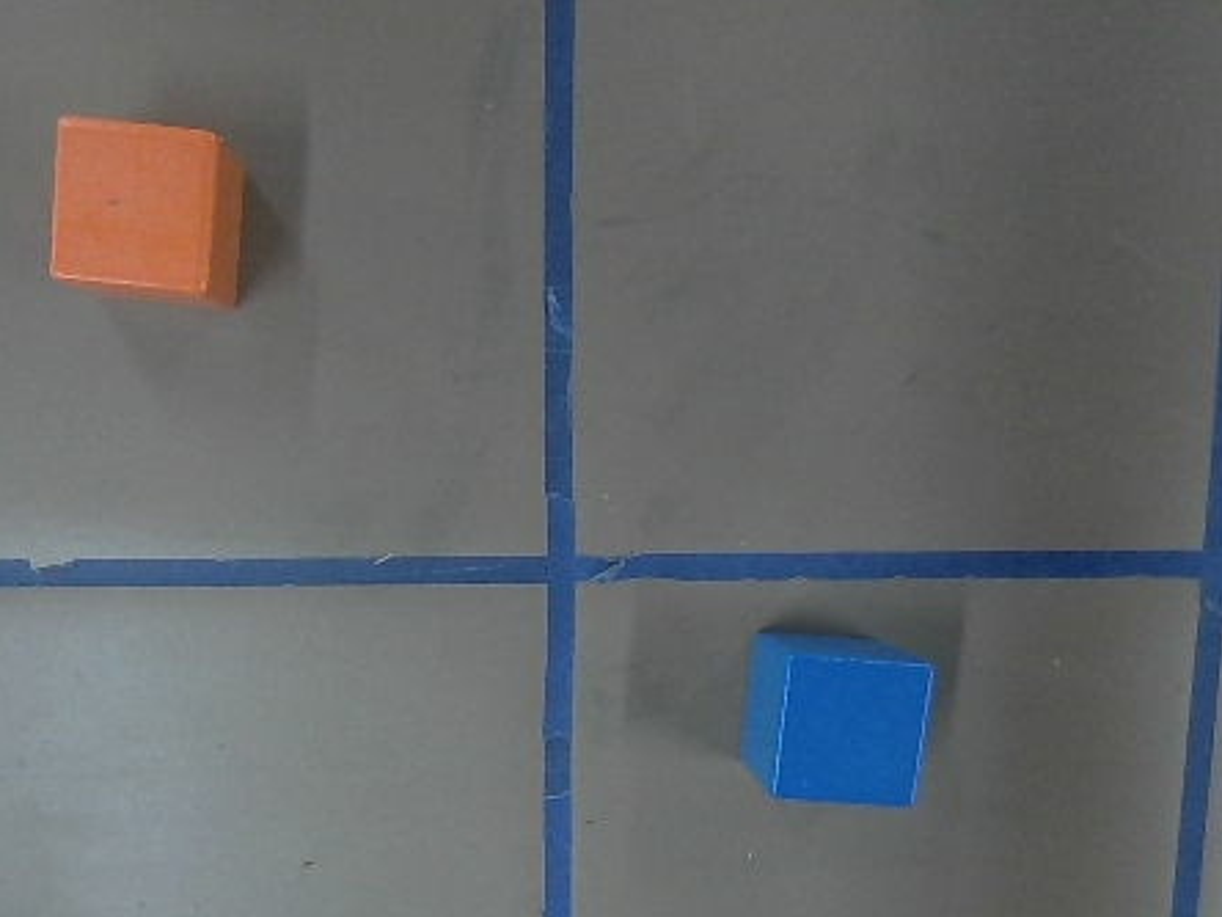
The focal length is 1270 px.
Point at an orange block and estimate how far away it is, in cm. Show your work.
Location: (149, 199)
Edge pixels: (138, 294), (156, 125)
Size in pixels = √((156 - 138)² + (294 - 125)²) = 170 px
Real size ≈ 5.1 cm
Depth = focal length × real size / size in pixels = 1270 × 5.1 / 170 = 38.1 cm
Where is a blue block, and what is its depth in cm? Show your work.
Location: (835, 703)
Edge pixels: (745, 712), (926, 728)
Size in pixels = √((926 - 745)² + (728 - 712)²) = 182 px
Real size ≈ 6.2 cm
Depth = focal length × real size / size in pixels = 1270 × 6.2 / 182 = 43.3 cm
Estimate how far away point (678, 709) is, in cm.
46.9
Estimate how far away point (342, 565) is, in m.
0.459
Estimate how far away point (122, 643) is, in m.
0.463
